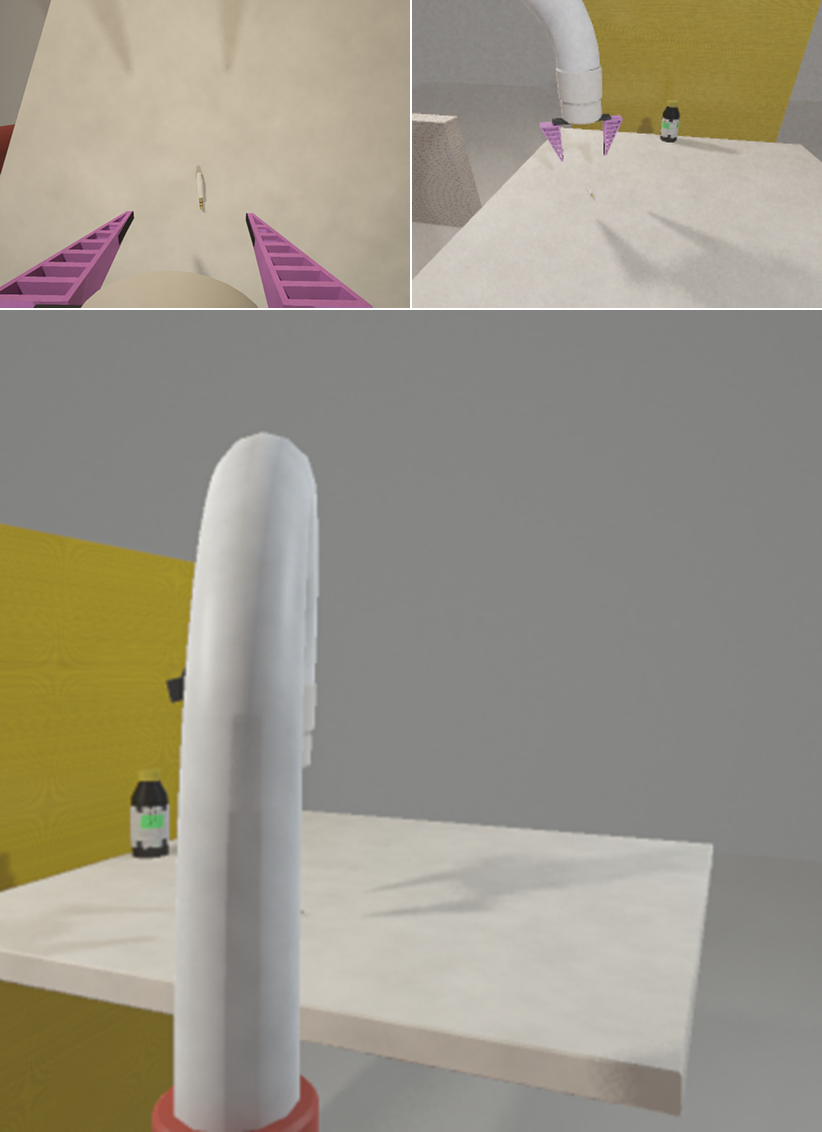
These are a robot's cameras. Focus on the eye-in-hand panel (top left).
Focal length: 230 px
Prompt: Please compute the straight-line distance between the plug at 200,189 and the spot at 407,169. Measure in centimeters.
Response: 21.4cm.

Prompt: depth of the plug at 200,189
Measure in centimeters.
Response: 23.2cm.

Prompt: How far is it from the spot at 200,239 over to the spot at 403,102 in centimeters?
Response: 24.4cm.

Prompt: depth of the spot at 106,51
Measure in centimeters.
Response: 20.7cm.

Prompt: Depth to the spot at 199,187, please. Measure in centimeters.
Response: 23.1cm.

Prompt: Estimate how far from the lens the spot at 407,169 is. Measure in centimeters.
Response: 23.8cm.

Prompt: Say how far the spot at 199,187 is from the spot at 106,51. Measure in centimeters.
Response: 15.1cm.

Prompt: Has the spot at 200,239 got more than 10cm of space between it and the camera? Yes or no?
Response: Yes.

